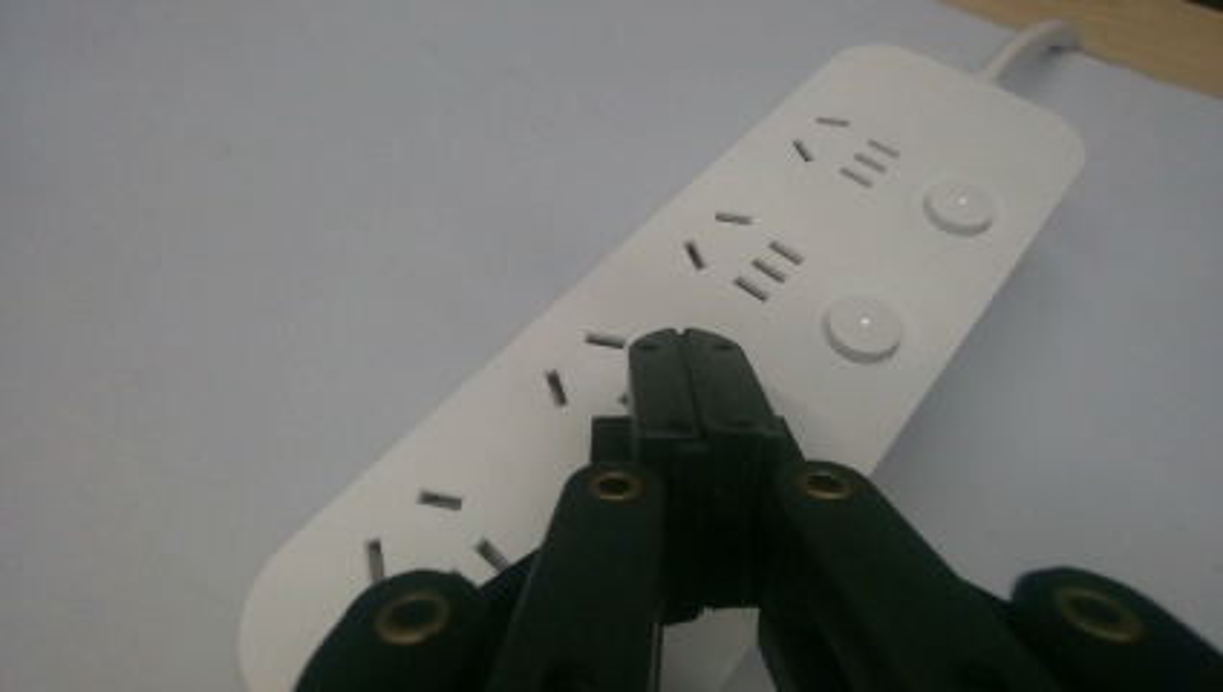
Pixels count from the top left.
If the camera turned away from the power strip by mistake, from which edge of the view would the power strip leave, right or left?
right
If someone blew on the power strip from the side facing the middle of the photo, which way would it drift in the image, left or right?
right
